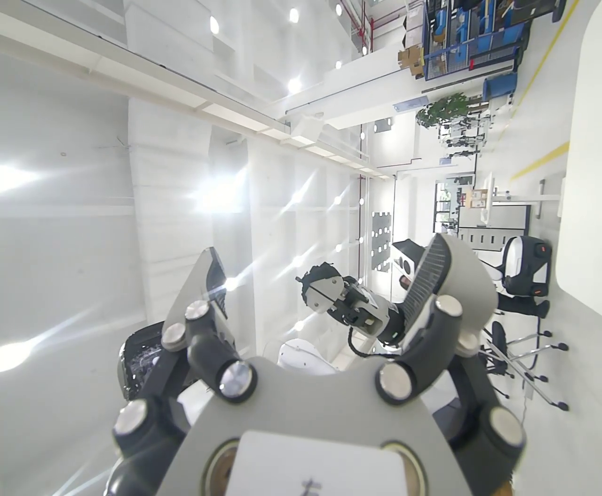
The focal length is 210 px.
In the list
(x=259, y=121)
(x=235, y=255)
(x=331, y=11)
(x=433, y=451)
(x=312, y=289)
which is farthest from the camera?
(x=331, y=11)

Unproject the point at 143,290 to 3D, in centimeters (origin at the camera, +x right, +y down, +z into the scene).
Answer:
(-265.1, 87.6, 315.8)

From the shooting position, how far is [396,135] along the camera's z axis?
7.059 m

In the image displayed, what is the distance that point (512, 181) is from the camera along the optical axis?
3284 mm

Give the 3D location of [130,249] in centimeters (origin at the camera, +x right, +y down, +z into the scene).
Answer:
(-269.5, 25.3, 300.1)

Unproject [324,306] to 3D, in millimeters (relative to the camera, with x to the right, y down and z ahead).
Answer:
(8, 103, 292)

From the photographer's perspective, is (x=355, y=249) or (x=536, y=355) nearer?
(x=536, y=355)

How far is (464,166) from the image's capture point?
6074mm

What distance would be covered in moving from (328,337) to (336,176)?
16.957 feet

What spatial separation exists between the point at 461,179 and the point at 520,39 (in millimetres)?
3590

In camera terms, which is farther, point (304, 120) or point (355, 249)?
point (355, 249)

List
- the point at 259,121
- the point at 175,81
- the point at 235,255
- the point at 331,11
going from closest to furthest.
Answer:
the point at 175,81 < the point at 259,121 < the point at 235,255 < the point at 331,11

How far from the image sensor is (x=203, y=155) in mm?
3531

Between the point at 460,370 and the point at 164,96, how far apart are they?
146.71 inches

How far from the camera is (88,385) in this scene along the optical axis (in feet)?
9.123

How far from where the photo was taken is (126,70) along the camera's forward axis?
83.18 inches

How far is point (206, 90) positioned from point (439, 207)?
251.31 inches

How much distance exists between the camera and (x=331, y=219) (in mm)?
6769

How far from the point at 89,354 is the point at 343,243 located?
5985 mm

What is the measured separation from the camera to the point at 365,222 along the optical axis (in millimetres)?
7804

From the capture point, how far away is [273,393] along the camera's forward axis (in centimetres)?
6.2

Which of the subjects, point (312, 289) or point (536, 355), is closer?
point (312, 289)

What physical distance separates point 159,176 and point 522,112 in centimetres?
539.9
